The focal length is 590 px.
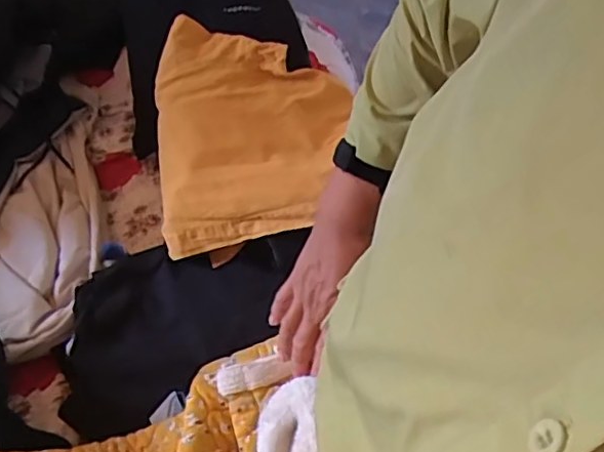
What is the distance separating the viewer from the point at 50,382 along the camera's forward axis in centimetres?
75.1

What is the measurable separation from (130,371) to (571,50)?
601 millimetres

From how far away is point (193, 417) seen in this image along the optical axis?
58.5 cm

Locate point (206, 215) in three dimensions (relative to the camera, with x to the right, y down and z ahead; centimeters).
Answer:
(-12.0, -1.3, 74.2)

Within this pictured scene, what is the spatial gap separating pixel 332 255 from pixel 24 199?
0.56 m

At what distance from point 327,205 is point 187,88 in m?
0.39

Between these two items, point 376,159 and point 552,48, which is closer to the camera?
point 552,48

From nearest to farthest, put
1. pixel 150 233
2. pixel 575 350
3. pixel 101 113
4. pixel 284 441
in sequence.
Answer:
pixel 575 350, pixel 284 441, pixel 150 233, pixel 101 113

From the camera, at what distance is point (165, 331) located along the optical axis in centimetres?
71.3

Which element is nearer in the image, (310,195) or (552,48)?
(552,48)

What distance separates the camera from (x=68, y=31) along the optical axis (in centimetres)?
102.7

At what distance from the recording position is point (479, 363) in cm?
21.1

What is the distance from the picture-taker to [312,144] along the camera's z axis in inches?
31.16

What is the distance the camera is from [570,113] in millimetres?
209

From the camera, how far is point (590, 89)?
0.672ft

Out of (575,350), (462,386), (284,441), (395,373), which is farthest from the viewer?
(284,441)

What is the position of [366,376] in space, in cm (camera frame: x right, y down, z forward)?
(2.8, 6.7, 26.7)

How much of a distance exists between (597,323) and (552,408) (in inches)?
1.15

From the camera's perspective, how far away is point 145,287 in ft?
2.46

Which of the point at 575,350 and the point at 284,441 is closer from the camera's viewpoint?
the point at 575,350

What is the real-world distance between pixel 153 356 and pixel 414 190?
50.3cm

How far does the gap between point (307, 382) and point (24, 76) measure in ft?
2.68

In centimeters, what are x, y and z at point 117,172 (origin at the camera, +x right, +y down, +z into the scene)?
(-30.1, -8.7, 94.9)
